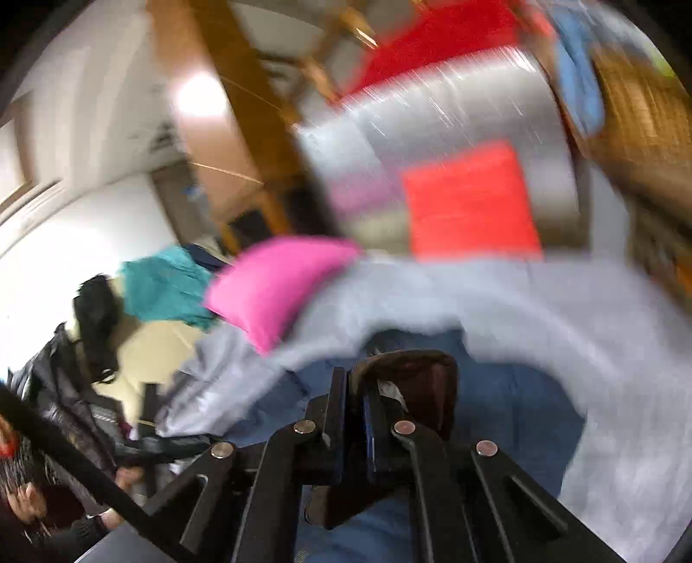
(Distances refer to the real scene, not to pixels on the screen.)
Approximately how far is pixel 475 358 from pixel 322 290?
479mm

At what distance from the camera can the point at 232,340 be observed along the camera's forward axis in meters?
0.77

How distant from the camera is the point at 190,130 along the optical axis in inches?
35.40

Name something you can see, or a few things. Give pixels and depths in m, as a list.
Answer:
- jacket [510, 402]: 0.262 m

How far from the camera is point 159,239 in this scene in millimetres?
3570

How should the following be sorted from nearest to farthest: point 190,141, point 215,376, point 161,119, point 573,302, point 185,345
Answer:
point 573,302, point 215,376, point 185,345, point 190,141, point 161,119

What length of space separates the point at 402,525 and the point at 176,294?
1.03m

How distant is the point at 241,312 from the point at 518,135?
983mm

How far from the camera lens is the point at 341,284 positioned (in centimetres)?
72.1

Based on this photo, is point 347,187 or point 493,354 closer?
point 493,354

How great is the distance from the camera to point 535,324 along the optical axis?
0.38 meters

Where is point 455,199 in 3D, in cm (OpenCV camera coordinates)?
(32.4, -32.4, 73.7)

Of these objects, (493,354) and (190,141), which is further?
(190,141)

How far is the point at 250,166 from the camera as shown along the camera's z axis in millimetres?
901

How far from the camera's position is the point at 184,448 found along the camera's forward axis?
0.755 feet

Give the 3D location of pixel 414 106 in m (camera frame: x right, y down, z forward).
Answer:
(0.214, -0.667, 0.696)

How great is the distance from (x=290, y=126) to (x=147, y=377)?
117.8 cm

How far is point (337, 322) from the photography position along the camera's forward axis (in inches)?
26.29
